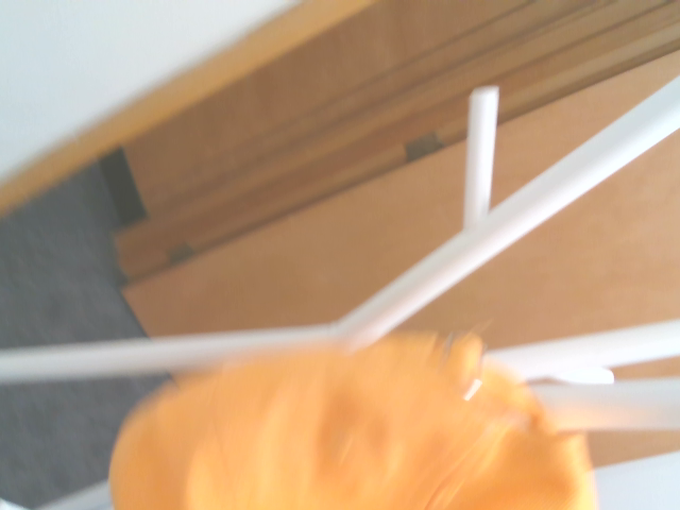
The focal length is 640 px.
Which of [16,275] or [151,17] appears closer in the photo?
[151,17]

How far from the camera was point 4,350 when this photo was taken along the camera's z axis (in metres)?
1.671

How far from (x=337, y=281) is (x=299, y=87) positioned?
562mm

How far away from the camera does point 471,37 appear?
1.581 meters

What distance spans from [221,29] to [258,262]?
48.86 inches

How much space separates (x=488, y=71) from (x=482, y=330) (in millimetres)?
679

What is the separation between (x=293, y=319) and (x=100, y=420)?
0.645m

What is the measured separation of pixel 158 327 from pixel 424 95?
1097mm

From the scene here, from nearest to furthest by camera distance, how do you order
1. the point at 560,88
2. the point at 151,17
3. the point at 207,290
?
the point at 151,17, the point at 560,88, the point at 207,290

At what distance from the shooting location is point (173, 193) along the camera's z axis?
205.9 cm

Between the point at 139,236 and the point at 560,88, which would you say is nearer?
the point at 560,88

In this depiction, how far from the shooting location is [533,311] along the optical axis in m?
1.696

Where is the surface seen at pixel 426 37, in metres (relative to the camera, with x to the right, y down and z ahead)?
(0.216, -0.536, 1.641)

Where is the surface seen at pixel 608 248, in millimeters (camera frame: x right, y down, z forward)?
(656, -2, 1596)

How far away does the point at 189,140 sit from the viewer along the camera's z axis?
203.7 cm

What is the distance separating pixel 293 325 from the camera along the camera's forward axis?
1.851 metres

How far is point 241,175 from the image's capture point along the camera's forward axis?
1.923 metres

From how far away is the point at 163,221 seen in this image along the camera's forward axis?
2.072m

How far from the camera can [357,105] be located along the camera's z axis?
1.738 meters

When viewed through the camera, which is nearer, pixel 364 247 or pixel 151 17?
pixel 151 17

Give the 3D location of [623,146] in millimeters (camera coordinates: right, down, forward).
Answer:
(121, -44, 280)

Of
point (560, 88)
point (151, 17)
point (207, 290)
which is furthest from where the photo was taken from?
point (207, 290)

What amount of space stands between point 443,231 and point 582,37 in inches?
21.42
